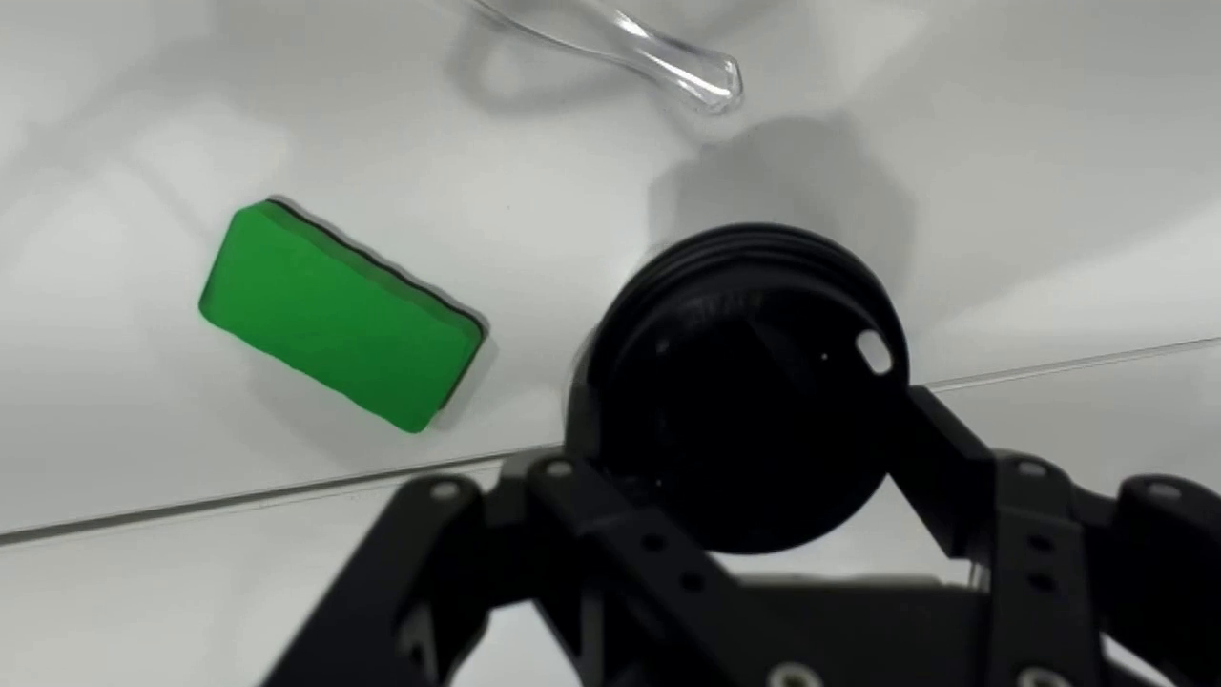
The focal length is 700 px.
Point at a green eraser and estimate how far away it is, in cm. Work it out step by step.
Position in the image: (344, 314)
Edge pixels: (220, 245), (461, 383)
Span in the image = √((461 − 220)² + (383 − 245)²) = 278 px
True span ≈ 10.7 cm
Distance from the camera = focal length × true span / span in the image = 700 × 10.7 / 278 = 26.9 cm
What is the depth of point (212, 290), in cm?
28.1
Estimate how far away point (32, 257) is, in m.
0.302
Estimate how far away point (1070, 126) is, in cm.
25.7
